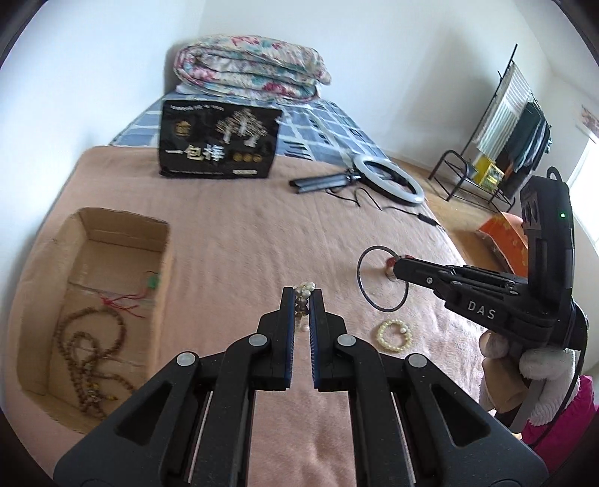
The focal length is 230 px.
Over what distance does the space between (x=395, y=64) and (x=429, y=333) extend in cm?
178.1

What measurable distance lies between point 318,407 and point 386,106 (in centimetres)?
190.7

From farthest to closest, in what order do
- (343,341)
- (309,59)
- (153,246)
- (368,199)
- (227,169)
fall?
1. (309,59)
2. (368,199)
3. (227,169)
4. (153,246)
5. (343,341)

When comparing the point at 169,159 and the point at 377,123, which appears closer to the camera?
the point at 169,159

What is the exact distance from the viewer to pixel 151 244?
0.266 meters

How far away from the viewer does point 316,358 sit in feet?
0.237

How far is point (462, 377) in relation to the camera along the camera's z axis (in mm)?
271

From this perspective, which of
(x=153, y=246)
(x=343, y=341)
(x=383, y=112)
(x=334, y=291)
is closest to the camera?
(x=343, y=341)

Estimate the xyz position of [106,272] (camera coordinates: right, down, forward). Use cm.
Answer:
(-25.8, 4.8, 22.4)

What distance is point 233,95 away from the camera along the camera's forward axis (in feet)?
2.939

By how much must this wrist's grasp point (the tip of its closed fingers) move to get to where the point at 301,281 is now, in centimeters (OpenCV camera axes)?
(0.3, 3.0, 19.9)

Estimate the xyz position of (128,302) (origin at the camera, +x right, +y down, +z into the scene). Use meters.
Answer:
(-0.209, 0.082, 0.216)

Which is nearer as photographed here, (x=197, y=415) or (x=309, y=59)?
(x=197, y=415)

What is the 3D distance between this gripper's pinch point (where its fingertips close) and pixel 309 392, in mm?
171

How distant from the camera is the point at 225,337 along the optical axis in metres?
0.240

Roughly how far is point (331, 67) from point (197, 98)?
96.6cm

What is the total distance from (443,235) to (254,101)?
3.105ft

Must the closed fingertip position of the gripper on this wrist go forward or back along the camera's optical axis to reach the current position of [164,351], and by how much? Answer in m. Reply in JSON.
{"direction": "forward", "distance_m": 0.072}

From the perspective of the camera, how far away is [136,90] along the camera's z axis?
0.519m

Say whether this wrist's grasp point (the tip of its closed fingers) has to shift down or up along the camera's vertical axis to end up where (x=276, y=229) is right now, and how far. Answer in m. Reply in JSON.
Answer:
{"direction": "up", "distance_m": 0.046}

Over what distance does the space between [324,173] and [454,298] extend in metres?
0.483

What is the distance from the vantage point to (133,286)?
0.757ft

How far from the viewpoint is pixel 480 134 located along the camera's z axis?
4.369 ft

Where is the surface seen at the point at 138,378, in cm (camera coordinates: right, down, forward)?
(-17.2, 15.2, 16.4)

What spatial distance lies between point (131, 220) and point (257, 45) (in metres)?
0.946

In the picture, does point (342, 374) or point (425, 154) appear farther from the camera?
point (425, 154)

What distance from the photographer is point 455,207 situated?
164.4 centimetres
